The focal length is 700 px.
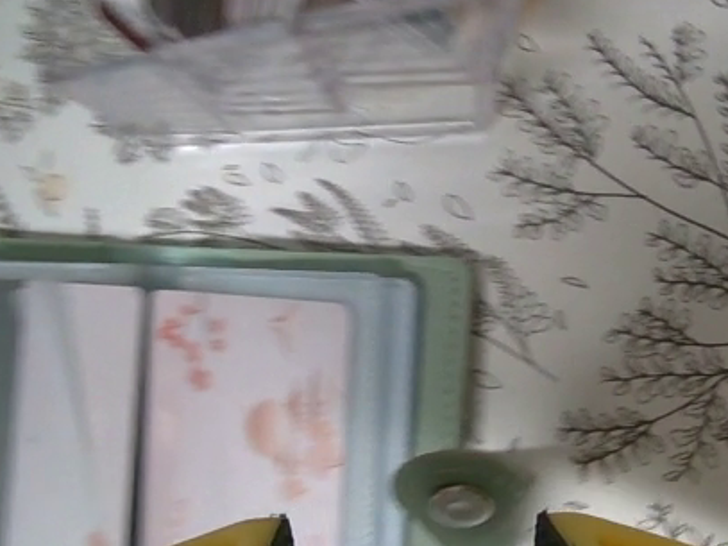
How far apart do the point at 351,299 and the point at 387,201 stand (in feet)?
0.077

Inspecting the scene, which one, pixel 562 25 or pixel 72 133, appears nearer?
pixel 562 25

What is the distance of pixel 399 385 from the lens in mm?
153

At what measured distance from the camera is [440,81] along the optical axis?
15.1 centimetres

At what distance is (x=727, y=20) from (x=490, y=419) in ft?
0.297

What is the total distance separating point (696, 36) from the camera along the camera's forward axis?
13.0 cm

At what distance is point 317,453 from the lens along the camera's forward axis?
160 millimetres

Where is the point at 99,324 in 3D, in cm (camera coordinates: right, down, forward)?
(-6.6, 1.3, 17.8)

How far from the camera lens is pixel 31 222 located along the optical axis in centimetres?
20.4

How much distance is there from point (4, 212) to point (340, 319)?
11.4cm

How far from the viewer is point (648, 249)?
13.2 centimetres

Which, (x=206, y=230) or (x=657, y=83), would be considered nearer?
(x=657, y=83)

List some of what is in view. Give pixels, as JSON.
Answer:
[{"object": "clear plastic case", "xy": [304, 76]}]

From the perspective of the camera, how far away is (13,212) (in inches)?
8.16

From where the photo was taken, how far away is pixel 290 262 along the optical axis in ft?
0.548

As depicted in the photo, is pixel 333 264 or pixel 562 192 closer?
pixel 562 192

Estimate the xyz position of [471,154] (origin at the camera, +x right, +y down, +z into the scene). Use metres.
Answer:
(0.023, -0.025, 0.149)

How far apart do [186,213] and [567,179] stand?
0.095 meters
